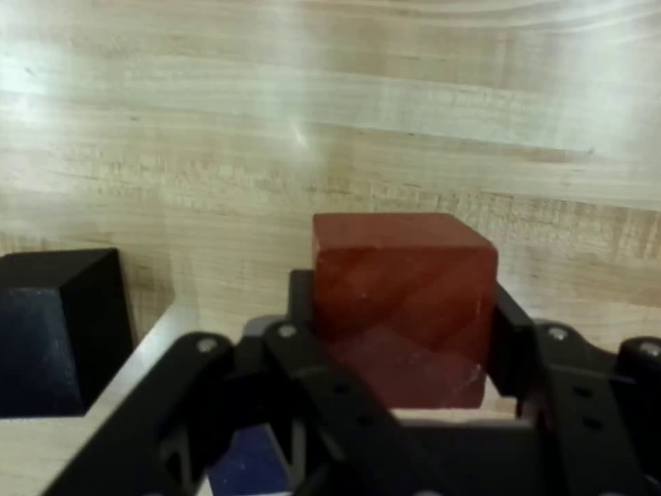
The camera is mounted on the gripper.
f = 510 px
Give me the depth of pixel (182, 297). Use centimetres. 29.3 cm
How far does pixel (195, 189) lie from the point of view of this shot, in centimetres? 27.6 cm
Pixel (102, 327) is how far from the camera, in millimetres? 260 mm
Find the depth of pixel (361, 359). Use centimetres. 14.4 cm
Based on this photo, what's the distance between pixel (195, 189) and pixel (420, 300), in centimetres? 17.4 cm
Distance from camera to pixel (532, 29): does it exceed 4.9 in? yes
